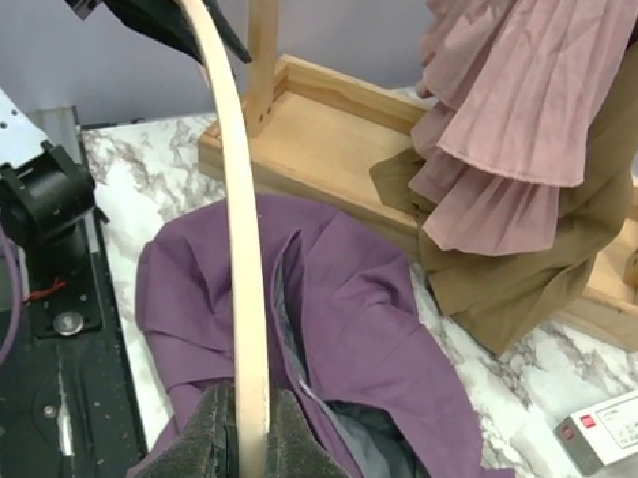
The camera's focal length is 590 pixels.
- am i left of the pink garment at (522,49)
[A] Yes
[B] No
- A
- How far should the end effector advance along its axis to be level with the pink garment at (522,49)?
[A] 13.7 inches
[B] 5.9 inches
[C] 9.0 inches
- A
